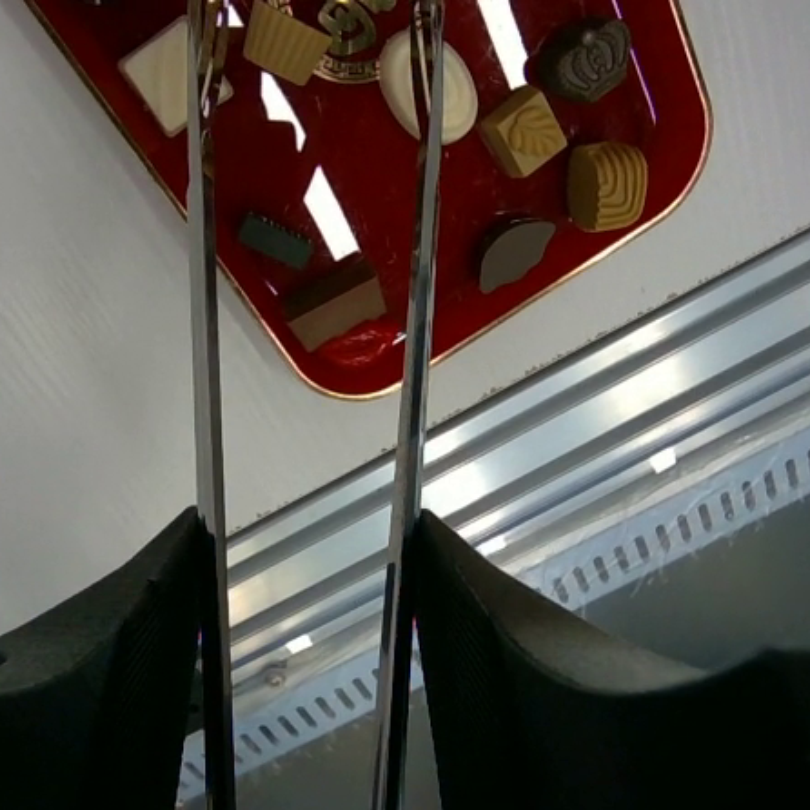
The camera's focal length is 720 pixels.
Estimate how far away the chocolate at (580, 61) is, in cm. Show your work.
True size ≈ 2.8 cm
Opposite edges: (538, 61), (627, 61)
Size in the image = 627 - 538 = 89 px
Distance = focal length * true size / size in the image = 720 * 2.8 / 89 = 22.7 cm
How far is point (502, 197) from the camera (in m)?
0.257
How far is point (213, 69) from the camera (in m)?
0.225
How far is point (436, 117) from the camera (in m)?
0.232
